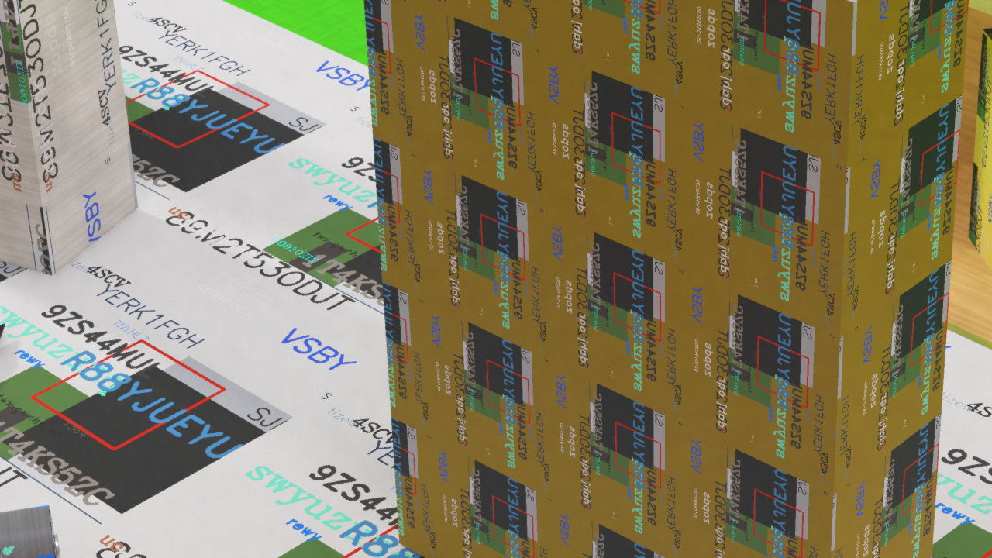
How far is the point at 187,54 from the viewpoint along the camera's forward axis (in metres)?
1.32

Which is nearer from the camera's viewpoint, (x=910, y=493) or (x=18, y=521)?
(x=910, y=493)

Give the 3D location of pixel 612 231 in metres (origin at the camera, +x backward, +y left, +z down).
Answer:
(-0.830, -0.036, -0.015)

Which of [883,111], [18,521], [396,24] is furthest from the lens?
[18,521]

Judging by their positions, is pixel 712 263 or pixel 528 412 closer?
pixel 712 263

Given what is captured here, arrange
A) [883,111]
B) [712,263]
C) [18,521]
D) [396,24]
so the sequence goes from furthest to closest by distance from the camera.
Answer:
1. [18,521]
2. [396,24]
3. [712,263]
4. [883,111]

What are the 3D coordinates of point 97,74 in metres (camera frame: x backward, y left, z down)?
(-1.145, 0.169, -0.087)

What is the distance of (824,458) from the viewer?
0.81 meters

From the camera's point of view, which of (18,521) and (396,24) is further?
(18,521)

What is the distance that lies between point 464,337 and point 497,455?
0.146 ft

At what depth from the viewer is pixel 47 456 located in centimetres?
103.8

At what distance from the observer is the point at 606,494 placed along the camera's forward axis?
887mm

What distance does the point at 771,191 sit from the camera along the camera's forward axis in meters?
0.78

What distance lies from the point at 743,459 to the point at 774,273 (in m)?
0.07

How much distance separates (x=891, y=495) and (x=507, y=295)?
14.1 cm

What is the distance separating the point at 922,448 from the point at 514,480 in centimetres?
14.8

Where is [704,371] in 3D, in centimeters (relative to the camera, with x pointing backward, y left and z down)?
(-82.8, -6.4, 2.8)

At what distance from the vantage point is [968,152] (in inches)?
96.14

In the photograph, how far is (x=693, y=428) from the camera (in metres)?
0.84

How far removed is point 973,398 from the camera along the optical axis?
3.447 feet

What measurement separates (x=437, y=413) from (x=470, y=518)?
4.1cm

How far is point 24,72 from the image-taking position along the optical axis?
3.606 ft

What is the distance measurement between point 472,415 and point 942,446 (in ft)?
0.68
